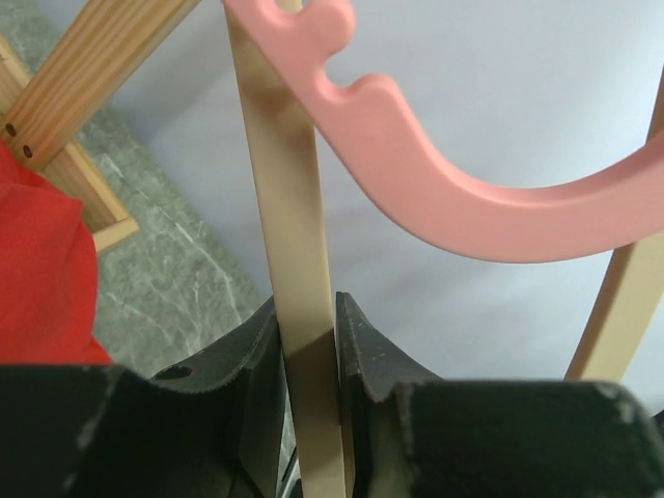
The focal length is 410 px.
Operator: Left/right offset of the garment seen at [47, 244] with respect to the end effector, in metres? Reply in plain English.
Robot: To line the gripper up with the garment, it needs to move 0.197 m left.
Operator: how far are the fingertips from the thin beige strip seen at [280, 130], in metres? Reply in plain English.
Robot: Measured from the fingertips, the thin beige strip seen at [280, 130] is 0.076 m away.
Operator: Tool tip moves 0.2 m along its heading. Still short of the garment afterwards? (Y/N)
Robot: N.
